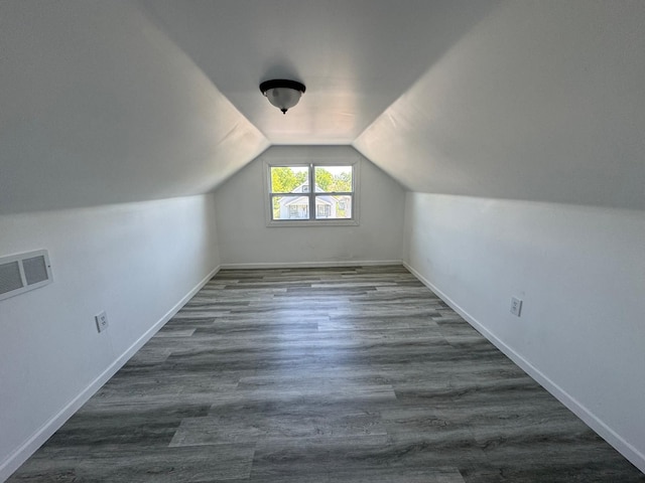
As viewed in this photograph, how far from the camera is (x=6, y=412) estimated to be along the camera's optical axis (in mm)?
1239

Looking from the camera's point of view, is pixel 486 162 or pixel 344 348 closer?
pixel 486 162

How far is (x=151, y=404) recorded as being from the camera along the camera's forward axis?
1.66 m

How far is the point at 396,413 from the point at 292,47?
6.64ft

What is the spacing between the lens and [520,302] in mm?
1967

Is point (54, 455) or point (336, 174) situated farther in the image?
point (336, 174)

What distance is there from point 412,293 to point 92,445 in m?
3.06

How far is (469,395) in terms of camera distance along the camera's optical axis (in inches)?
66.4

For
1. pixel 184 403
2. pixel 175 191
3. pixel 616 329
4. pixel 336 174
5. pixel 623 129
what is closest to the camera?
pixel 623 129

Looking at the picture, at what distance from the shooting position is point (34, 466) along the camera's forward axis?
4.22 ft

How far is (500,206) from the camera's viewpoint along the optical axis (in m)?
2.16

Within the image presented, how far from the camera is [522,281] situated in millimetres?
1945

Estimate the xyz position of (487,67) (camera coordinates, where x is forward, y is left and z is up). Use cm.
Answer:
(113, -70, 74)

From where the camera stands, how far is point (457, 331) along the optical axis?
2434 millimetres

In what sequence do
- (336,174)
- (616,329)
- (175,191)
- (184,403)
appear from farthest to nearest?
(336,174) > (175,191) > (184,403) > (616,329)

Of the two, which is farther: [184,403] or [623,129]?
[184,403]

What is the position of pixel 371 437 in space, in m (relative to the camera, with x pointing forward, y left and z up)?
(1.42, -0.26, -1.05)

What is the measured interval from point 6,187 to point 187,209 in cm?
220

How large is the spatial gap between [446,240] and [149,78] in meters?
3.02

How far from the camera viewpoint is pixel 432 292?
132 inches

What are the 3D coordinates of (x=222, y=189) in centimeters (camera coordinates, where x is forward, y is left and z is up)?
(419, 158, 82)

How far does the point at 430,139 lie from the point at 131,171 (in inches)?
82.9

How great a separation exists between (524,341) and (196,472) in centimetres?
220
